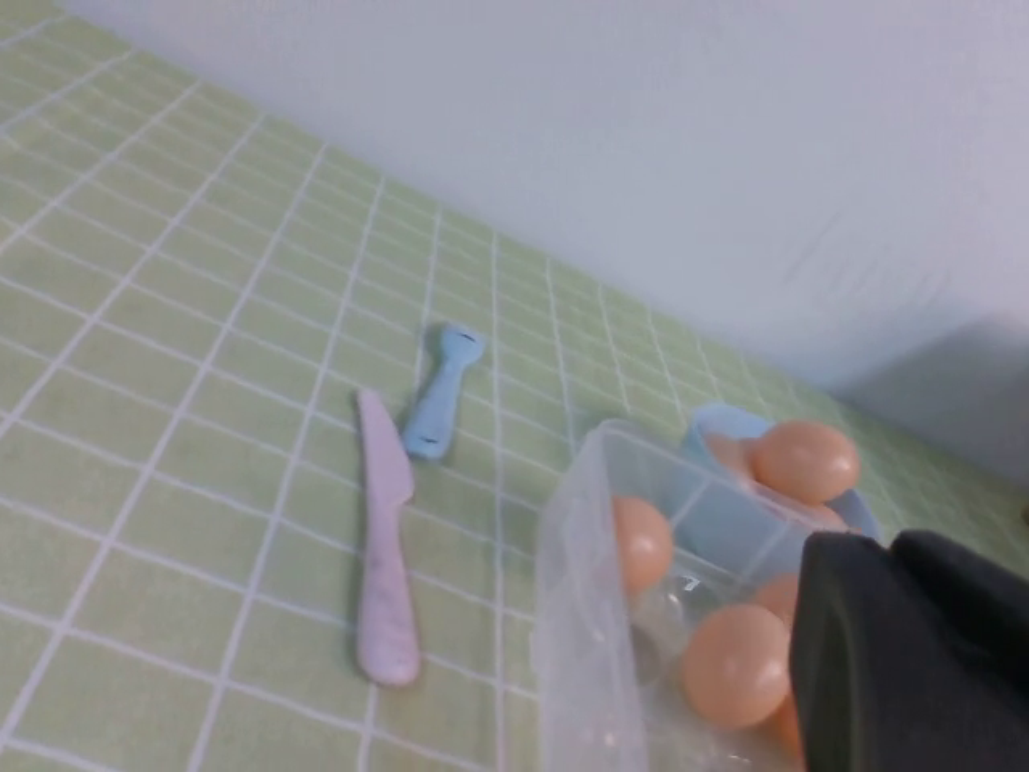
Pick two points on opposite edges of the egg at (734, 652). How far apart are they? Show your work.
Real size ≈ 4.6 cm
Edges: (734, 605), (734, 727)
Size in the image = 727 − 605 = 122 px
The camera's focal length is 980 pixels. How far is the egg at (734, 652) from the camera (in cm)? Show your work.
Depth = focal length × real size / size in the image = 980 × 4.6 / 122 = 37.0 cm
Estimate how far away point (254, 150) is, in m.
0.670
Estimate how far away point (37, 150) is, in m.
0.519
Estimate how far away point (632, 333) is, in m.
0.751
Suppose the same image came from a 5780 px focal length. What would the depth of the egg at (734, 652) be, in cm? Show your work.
Depth = focal length × real size / size in the image = 5780 × 4.6 / 122 = 217.9 cm
